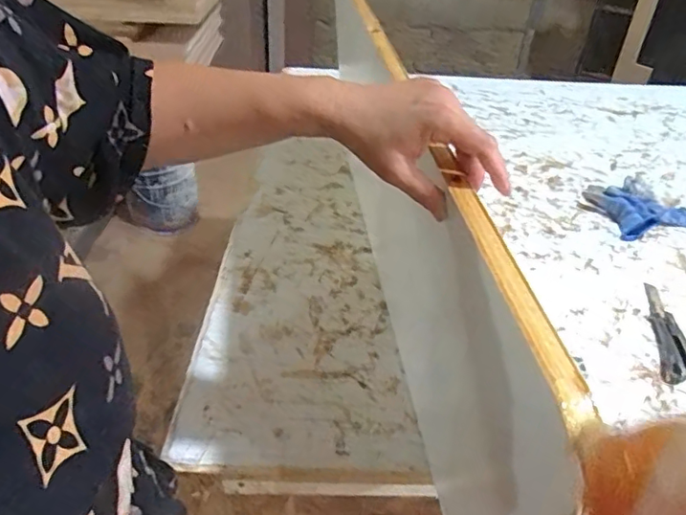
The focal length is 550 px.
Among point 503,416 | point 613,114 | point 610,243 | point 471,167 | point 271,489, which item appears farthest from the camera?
point 613,114

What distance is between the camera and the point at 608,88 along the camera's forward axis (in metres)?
1.388

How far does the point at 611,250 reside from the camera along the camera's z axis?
866mm

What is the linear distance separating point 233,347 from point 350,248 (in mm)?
255

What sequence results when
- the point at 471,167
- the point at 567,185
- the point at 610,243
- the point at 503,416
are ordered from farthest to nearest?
the point at 567,185 → the point at 610,243 → the point at 471,167 → the point at 503,416

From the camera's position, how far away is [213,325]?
0.737 m

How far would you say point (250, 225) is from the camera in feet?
2.990

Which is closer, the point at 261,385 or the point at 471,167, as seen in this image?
the point at 471,167

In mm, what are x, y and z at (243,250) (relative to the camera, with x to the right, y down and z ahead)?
(-154, -11, 861)

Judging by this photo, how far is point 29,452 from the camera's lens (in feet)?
0.812

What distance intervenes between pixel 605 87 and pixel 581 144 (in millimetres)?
350

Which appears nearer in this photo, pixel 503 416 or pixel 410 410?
pixel 503 416

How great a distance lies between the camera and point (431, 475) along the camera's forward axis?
57.4 centimetres

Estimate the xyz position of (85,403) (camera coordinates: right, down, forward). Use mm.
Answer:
(-127, 72, 277)

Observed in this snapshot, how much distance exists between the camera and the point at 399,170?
1.276 ft

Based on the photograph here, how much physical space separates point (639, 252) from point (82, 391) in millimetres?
840

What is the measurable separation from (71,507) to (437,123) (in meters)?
0.300

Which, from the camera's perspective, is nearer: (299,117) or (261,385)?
(299,117)

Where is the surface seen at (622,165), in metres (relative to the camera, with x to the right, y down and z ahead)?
(0.557, -0.184, 1.077)

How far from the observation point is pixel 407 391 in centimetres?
65.3

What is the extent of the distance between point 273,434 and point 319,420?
0.052 m

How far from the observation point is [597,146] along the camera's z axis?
1.149m

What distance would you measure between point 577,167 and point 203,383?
0.820m
